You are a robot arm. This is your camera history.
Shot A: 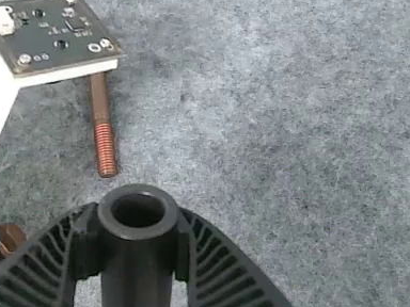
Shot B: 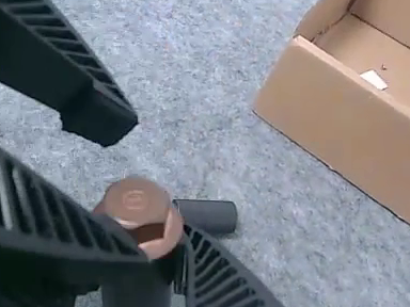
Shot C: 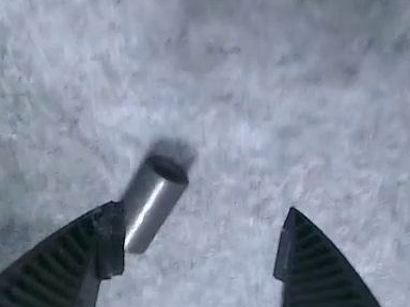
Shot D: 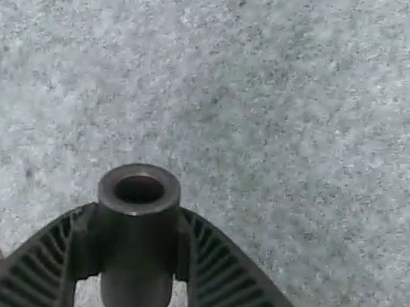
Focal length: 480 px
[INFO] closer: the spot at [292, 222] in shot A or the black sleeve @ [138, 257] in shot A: the black sleeve @ [138, 257] in shot A
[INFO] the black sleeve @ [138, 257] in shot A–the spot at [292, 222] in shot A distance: 0.12 meters
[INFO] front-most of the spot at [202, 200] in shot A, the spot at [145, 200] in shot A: the spot at [145, 200] in shot A
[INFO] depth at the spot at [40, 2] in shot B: 0.10 meters
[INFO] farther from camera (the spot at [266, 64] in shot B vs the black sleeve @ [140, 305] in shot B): the spot at [266, 64] in shot B
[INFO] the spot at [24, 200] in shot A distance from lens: 0.24 meters
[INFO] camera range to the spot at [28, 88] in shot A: 0.26 meters
